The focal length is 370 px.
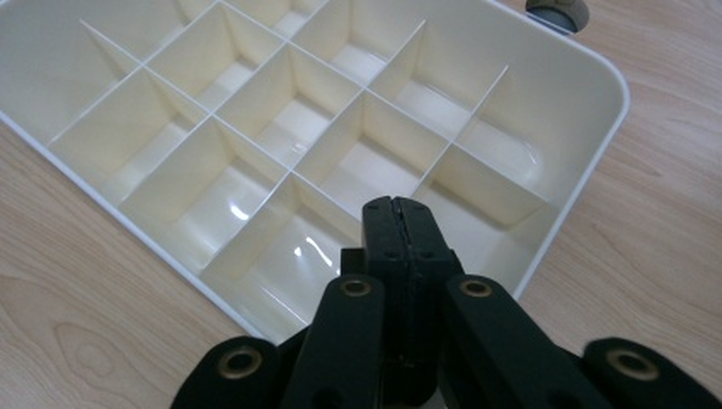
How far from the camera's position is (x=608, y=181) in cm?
23.5

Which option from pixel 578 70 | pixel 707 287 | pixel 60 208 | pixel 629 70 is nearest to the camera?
pixel 578 70

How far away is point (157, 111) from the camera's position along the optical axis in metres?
0.236

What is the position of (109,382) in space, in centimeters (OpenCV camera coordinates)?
(-13.5, 9.6, 19.7)

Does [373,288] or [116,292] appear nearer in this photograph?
[373,288]

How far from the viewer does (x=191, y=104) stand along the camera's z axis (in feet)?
0.686

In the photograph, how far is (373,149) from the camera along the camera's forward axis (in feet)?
0.797

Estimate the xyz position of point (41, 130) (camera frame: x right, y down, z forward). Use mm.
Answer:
(-196, -45, 225)

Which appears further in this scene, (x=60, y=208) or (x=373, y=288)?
(x=60, y=208)

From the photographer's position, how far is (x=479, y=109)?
0.214 meters

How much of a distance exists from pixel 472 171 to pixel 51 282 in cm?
25.1

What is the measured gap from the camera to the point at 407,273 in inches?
3.26

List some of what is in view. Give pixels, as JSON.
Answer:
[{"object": "dividers", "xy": [281, 181]}, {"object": "disc", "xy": [555, 12]}]

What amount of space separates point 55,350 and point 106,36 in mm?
190

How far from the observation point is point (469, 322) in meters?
0.063

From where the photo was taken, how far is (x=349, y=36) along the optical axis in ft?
0.873

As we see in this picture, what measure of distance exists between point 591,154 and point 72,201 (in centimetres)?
29.7

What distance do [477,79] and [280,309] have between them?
18.3cm
